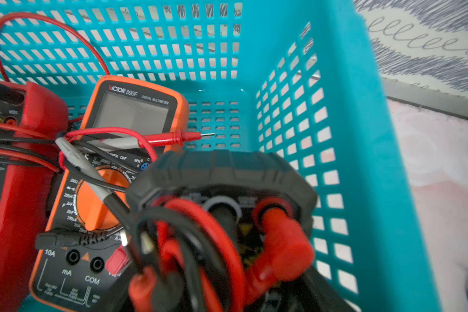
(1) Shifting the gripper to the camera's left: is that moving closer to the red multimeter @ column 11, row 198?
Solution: Yes.
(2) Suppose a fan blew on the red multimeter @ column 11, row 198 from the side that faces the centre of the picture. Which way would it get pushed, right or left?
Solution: Left.
